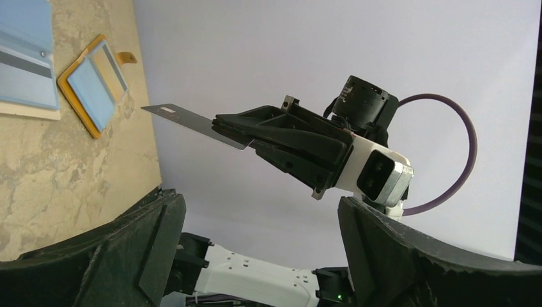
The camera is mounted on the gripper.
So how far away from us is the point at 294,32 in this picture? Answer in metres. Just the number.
0.649
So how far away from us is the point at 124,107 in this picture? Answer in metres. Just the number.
0.523
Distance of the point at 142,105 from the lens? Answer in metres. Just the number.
0.599
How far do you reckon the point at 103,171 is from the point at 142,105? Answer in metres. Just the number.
0.204
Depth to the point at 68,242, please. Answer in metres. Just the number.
0.082
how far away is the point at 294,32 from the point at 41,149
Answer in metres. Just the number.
0.540
